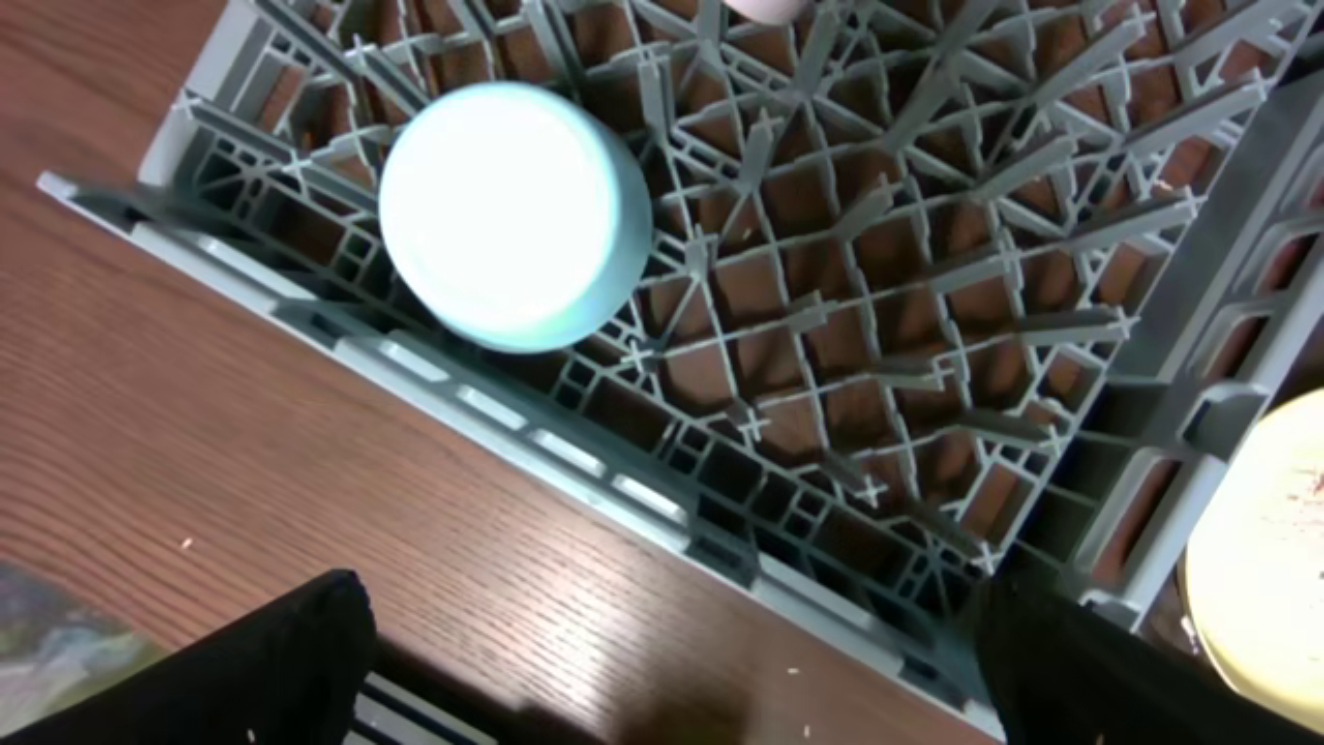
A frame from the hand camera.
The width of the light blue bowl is 11.3 centimetres.
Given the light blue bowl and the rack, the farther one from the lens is the rack.
